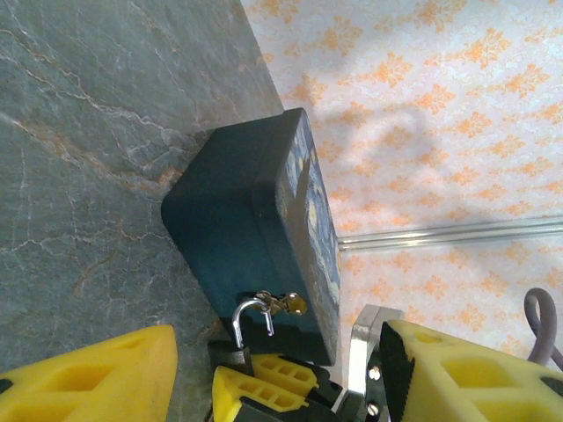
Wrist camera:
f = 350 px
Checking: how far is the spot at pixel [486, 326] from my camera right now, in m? 0.738 m
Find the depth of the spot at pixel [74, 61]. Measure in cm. 15.7 cm
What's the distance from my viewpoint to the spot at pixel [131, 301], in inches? 6.9 in
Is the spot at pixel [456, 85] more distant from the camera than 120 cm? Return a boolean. false
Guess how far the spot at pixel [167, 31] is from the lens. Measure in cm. 23.5 cm
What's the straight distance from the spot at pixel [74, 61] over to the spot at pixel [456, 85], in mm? 525 mm
